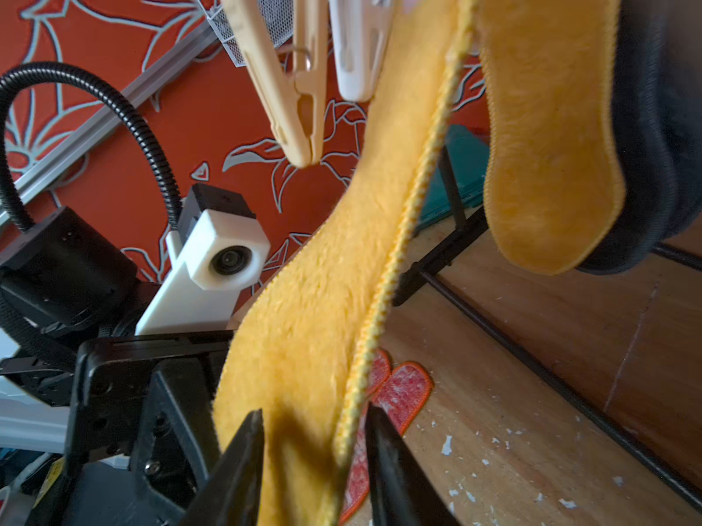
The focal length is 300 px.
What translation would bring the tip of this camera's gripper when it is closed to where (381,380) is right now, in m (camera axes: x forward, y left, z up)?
(0.321, -0.051, -0.101)

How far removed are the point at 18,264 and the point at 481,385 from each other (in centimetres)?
42.8

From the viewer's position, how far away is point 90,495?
0.517 m

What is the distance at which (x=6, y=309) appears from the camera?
15.0cm

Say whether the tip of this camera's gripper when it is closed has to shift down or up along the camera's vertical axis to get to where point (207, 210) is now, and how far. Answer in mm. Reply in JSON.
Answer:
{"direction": "up", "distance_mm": 72}

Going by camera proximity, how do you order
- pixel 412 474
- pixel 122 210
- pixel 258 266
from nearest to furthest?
pixel 412 474 → pixel 258 266 → pixel 122 210

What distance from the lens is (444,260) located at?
0.491 metres

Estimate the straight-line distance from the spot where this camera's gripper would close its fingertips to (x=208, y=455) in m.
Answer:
0.055

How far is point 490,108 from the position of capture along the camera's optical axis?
133mm

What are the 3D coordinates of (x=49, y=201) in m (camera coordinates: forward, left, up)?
(0.444, 0.520, 0.098)

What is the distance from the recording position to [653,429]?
298mm

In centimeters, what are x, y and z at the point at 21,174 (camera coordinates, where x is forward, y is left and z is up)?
(41.3, 53.9, 13.4)

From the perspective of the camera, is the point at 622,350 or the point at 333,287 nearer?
the point at 333,287

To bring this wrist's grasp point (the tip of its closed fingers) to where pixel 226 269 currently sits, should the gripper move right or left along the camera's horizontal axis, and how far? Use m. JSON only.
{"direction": "left", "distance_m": 0.048}

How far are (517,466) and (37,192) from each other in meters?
0.736

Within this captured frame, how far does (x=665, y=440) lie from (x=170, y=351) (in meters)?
0.400

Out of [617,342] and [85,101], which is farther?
[85,101]

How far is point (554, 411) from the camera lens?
33.2cm

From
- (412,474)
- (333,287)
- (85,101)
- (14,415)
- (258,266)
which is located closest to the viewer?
(412,474)

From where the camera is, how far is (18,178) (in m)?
0.413

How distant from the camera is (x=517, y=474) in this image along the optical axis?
1.023 ft

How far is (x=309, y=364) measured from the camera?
90 millimetres

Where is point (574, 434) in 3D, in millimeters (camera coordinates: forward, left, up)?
(315, -211, -152)

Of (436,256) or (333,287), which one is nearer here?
(333,287)

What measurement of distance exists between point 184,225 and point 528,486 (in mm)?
366

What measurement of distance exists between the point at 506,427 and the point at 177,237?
1.187 feet

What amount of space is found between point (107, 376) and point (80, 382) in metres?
0.016
